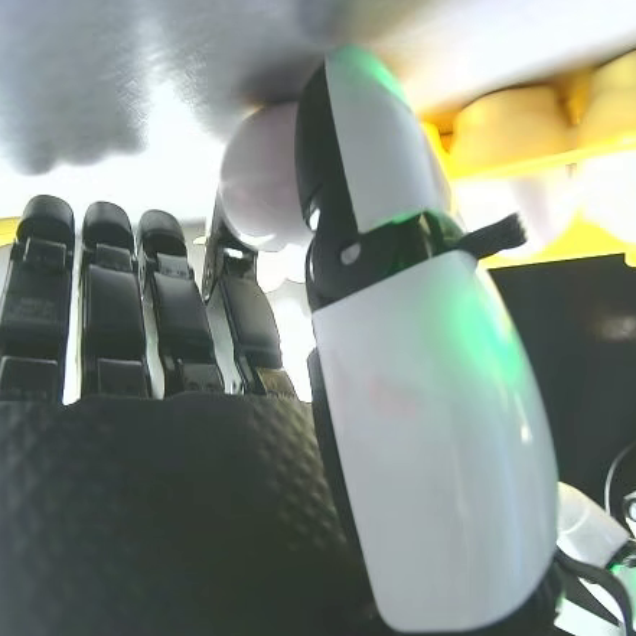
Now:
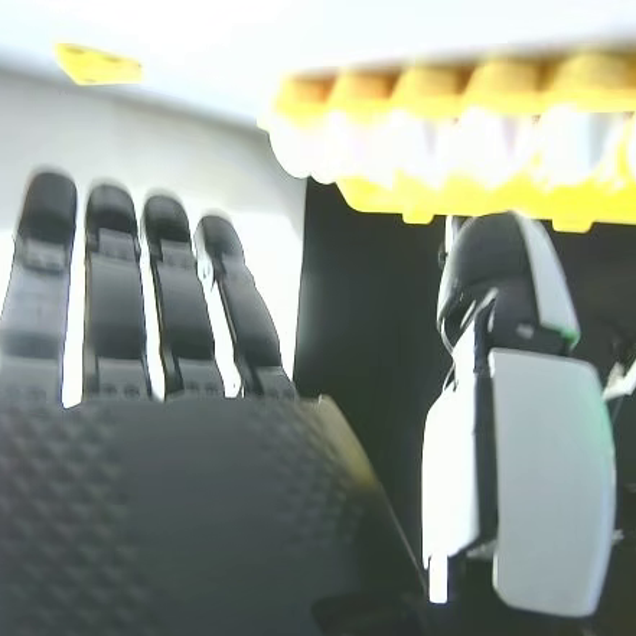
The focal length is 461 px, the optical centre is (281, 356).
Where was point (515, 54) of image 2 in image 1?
[513, 78]
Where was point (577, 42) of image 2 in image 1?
[623, 34]
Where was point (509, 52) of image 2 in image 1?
[502, 79]
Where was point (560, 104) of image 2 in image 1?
[614, 144]
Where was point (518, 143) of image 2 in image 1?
[553, 209]
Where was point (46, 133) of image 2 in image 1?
out of view
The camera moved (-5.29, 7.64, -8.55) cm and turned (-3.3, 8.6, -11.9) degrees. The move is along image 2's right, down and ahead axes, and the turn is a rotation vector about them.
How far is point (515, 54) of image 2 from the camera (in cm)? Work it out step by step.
Match in image 1: (513, 78)
Lens distortion: too large to triangulate
Depth ≈ 22.5 cm
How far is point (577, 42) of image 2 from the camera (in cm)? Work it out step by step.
Match in image 1: (623, 34)
Lens distortion: too large to triangulate
Depth ≈ 20.4 cm
